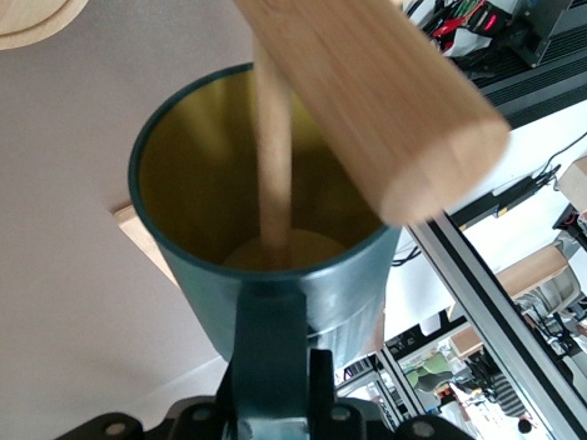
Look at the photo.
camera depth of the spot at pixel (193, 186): 16.4 centimetres
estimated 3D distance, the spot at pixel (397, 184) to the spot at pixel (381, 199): 0.4 centimetres
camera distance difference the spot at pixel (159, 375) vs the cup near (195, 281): 81.4 centimetres
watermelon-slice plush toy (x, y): not in this picture
